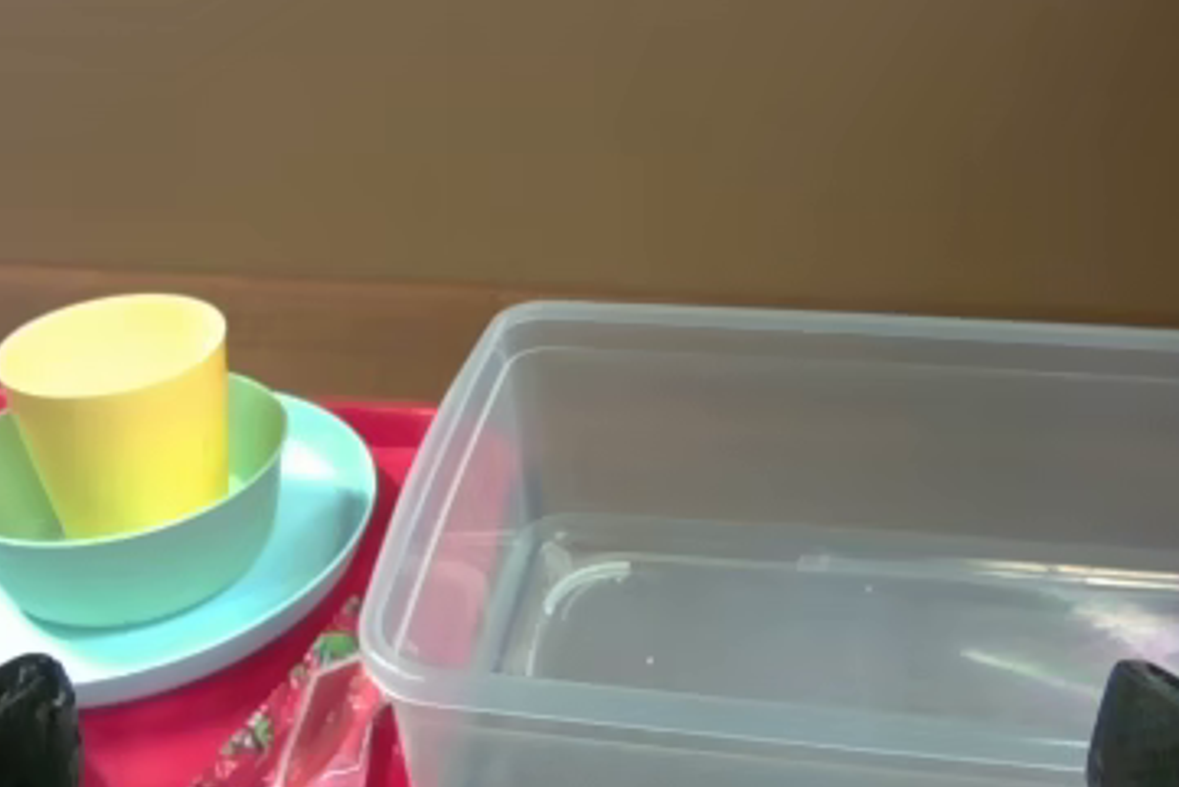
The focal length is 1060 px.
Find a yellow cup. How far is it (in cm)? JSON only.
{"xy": [112, 367], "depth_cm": 36.6}
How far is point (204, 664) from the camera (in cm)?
32.4
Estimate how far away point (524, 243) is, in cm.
61.9
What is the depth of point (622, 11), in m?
0.554
